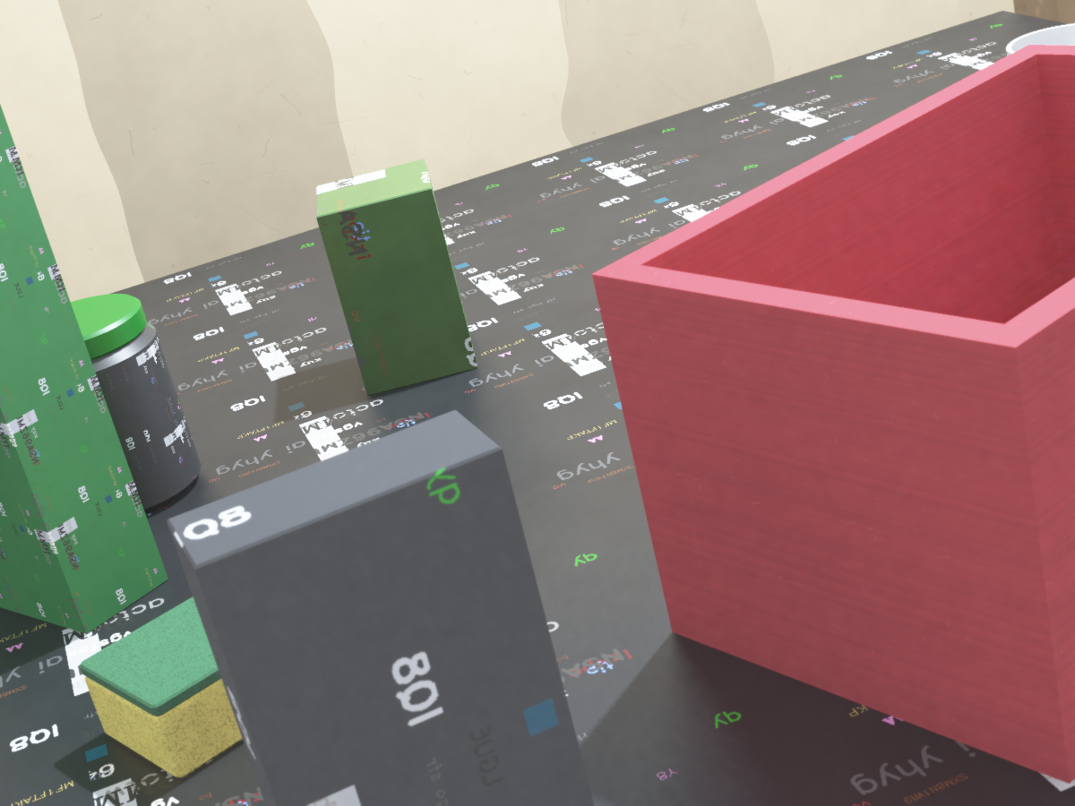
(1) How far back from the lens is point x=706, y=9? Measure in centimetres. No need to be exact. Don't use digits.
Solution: One hundred fifty-two centimetres
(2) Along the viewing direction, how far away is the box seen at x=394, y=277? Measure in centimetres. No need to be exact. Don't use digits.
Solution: One hundred seven centimetres
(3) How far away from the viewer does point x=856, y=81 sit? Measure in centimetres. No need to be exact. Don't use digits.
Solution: One hundred fifty centimetres
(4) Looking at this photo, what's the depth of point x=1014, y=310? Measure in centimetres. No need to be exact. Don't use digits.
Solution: Eighty-seven centimetres
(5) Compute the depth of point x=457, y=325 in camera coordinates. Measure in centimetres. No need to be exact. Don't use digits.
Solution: One hundred eight centimetres
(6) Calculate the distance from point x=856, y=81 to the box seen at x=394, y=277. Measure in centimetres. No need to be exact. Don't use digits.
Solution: Sixty centimetres
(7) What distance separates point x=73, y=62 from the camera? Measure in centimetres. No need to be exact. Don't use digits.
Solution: One hundred thirty-six centimetres
